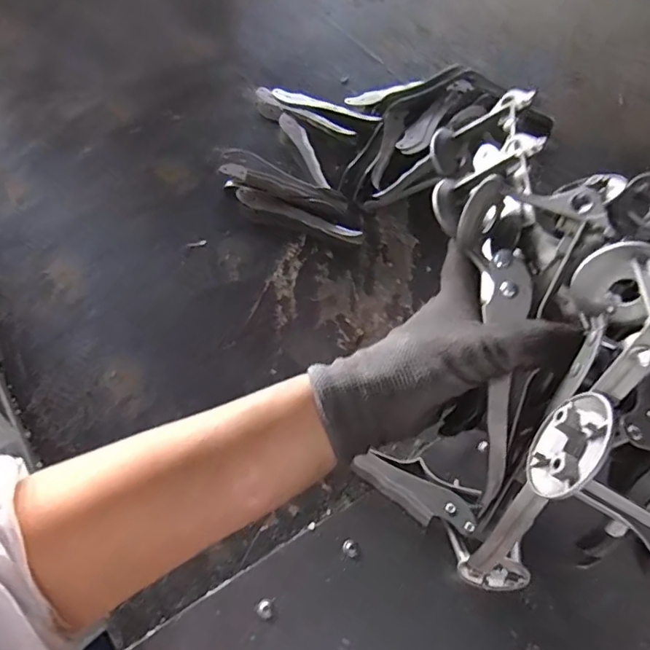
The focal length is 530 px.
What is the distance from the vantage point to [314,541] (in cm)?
38.2

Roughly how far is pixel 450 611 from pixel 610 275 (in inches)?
9.75

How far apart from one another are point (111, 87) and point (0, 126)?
5.27 inches

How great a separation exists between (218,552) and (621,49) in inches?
29.68

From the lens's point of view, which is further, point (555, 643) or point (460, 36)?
point (460, 36)

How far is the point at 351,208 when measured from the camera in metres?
0.546

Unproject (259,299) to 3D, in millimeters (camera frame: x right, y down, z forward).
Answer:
(-62, -24, 496)

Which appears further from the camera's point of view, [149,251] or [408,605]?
[149,251]

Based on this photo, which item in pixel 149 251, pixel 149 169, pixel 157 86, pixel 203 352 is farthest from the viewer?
pixel 157 86

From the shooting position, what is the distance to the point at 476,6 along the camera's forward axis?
748 millimetres

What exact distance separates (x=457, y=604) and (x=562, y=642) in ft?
0.228

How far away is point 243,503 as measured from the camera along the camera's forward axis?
0.892ft

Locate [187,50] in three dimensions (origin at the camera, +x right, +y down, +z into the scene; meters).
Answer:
(-0.181, -0.361, 0.696)

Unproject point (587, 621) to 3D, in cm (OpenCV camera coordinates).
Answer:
(17.5, 19.7, 35.2)

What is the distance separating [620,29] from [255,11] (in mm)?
496

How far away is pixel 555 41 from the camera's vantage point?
69.4 cm

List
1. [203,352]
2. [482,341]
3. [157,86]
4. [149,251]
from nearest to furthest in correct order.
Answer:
1. [482,341]
2. [203,352]
3. [149,251]
4. [157,86]

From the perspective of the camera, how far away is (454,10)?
0.748 m

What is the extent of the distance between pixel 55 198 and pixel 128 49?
25.7 cm

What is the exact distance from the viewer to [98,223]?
1.772 feet

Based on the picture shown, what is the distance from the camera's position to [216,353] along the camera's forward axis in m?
0.466

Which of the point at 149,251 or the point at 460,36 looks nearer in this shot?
the point at 149,251

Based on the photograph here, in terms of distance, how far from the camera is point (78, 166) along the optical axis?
57.9 cm
